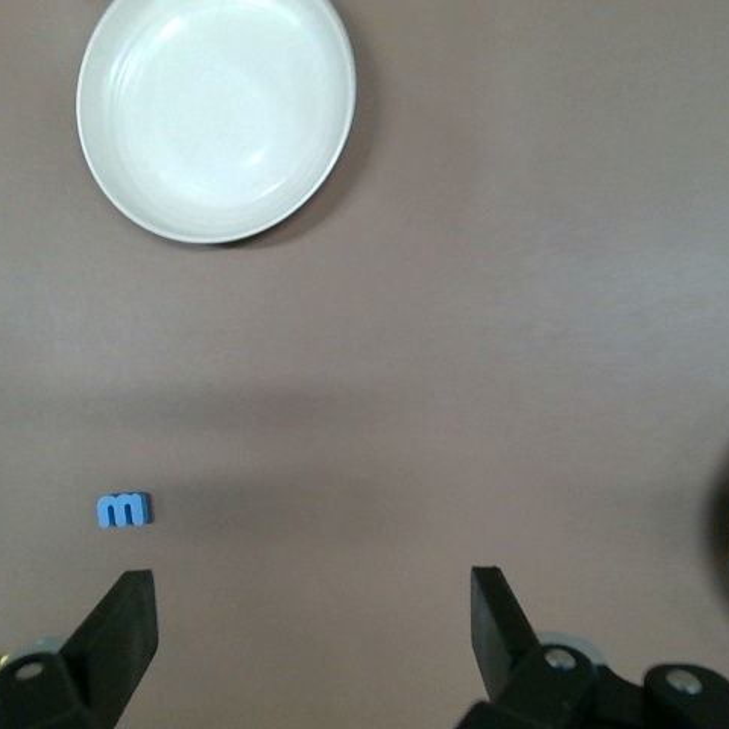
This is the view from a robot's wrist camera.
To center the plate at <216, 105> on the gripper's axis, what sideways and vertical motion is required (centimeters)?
Move the gripper 8.4 centimeters left and 21.6 centimeters up.
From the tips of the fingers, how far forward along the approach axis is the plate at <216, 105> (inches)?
The plate at <216, 105> is 11.1 inches ahead.
